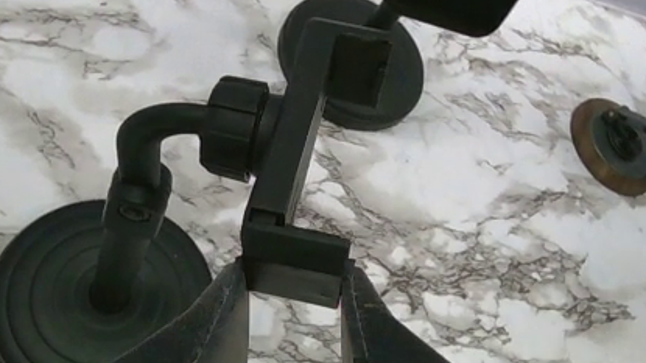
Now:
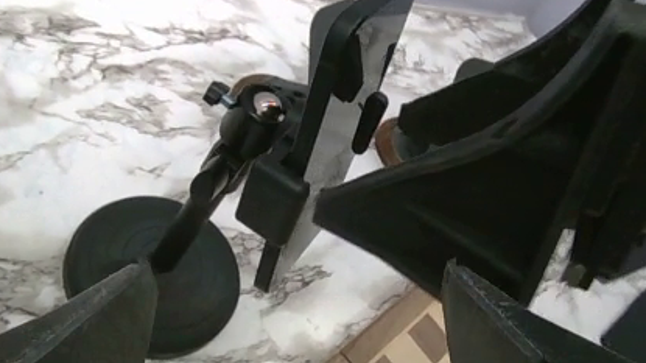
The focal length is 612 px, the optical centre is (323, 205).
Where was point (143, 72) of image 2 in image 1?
[503, 71]
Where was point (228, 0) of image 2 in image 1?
[586, 17]
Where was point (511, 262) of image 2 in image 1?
moved
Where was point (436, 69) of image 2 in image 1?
out of view
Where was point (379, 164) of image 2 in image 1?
out of view
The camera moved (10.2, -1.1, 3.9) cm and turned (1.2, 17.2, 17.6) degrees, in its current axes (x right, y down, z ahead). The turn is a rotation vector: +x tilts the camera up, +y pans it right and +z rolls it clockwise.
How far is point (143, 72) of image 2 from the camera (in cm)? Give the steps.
Same point in image 1: (503, 71)
Lens distortion: small
Without the rotation = (503, 71) rotated by (-1.2, -17.2, -17.6) degrees = (272, 69)
Shift in x = 272 - 143 = 129 px
Pixels from centre = 272 - 323 = -51 px
Depth = (focal length * move right - pixels from centre * move ahead) / shift = (612 * 10.2 - (-51) * 3.9) / 129 = (6242.4 - (-198.9)) / 129 = 6441.3 / 129 = 49.9 cm
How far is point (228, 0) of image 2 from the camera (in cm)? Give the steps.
Same point in image 1: (586, 17)
Lens distortion: small
Without the rotation = (586, 17) rotated by (-1.2, -17.2, -17.6) degrees = (329, 3)
Shift in x = 329 - 228 = 101 px
Pixels from centre = 329 - 323 = 6 px
Depth = (focal length * move right - pixels from centre * move ahead) / shift = (612 * 10.2 - 6 * 3.9) / 101 = (6242.4 - 23.4) / 101 = 6219 / 101 = 61.6 cm
